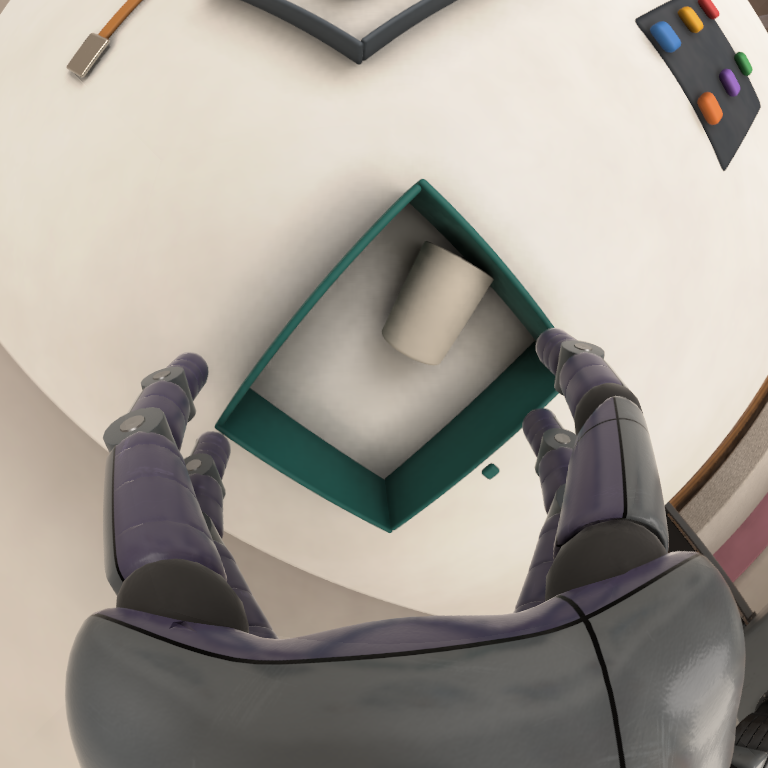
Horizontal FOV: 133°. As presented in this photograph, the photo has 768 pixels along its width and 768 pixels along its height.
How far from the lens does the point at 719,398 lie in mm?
275

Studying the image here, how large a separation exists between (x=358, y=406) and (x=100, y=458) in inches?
15.55

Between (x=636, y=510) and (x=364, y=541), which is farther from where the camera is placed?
(x=364, y=541)

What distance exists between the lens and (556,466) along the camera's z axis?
4.76 inches

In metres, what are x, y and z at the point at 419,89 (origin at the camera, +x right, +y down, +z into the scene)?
(0.021, -0.178, 0.143)

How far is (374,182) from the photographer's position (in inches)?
6.68

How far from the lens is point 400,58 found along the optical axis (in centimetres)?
13.2

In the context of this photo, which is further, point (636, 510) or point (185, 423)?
point (185, 423)

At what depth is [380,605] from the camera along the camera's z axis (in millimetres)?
517

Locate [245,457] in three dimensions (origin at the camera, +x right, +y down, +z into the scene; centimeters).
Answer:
(-11.2, 5.9, 24.7)

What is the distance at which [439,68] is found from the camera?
136 mm

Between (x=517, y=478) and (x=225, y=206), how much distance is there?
1.039 ft

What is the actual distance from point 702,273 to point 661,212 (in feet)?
0.298

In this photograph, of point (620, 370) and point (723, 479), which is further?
point (723, 479)

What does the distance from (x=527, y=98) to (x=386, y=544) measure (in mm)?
395

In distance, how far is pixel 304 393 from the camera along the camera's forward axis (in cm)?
22.6

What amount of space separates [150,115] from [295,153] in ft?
0.379

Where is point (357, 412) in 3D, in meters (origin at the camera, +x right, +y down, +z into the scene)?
(-0.019, 0.020, 0.236)

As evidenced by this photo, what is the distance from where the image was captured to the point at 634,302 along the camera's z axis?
0.698ft

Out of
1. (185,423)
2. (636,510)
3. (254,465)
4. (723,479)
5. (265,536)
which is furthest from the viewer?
(723,479)

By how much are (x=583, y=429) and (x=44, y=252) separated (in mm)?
359

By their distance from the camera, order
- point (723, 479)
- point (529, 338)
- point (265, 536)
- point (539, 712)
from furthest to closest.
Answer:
point (723, 479)
point (265, 536)
point (529, 338)
point (539, 712)

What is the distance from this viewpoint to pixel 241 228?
0.571 feet
